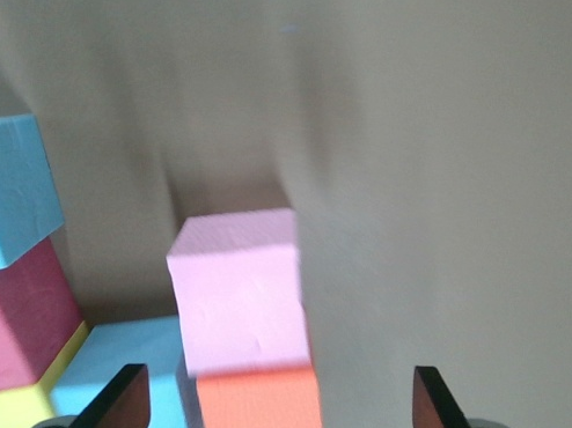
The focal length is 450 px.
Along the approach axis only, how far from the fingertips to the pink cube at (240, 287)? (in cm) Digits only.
3.0

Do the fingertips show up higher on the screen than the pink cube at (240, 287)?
no

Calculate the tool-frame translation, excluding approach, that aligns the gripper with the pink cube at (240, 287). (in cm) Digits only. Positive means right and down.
(-1.9, -3.2)

